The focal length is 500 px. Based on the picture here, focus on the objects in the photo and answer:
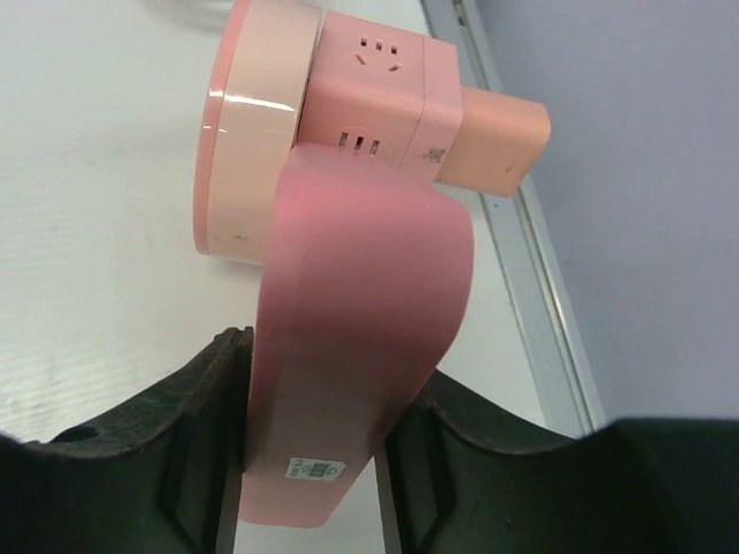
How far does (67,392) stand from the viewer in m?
0.19

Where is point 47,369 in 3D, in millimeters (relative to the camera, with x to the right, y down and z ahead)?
(-132, 38, 192)

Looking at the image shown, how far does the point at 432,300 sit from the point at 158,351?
0.552 ft

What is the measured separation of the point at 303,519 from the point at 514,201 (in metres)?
0.23

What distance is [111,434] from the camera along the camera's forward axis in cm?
6.7

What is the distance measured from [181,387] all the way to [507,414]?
0.06 meters

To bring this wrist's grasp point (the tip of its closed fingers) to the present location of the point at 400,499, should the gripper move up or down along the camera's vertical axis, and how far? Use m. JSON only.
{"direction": "down", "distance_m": 0.021}

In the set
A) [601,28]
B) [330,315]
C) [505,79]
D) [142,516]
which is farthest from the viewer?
[505,79]

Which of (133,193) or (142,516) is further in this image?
(133,193)

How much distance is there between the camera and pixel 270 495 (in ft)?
0.42

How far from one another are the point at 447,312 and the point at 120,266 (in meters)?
0.18

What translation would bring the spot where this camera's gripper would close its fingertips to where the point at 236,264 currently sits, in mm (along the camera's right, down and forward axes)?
(-44, -24, 83)

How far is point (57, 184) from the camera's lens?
209mm

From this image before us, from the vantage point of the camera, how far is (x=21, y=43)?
0.712ft

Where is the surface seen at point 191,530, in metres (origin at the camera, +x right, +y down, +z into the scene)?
(-0.027, 0.038, 0.072)

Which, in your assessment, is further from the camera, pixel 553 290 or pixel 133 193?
pixel 553 290

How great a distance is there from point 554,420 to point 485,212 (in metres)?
0.12

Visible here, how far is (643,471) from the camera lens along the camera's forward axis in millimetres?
33

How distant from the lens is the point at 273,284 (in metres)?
0.08

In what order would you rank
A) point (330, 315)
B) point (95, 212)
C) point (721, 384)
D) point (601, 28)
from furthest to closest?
point (601, 28) → point (721, 384) → point (95, 212) → point (330, 315)

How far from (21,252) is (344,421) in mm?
178

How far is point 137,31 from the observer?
240 mm

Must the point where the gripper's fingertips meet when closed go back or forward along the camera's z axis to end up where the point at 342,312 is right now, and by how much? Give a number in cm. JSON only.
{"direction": "back", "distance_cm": 7.0}

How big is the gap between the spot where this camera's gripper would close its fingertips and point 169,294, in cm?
9.9

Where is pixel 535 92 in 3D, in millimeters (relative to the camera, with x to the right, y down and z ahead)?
(107, -120, 337)

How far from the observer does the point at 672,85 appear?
262mm
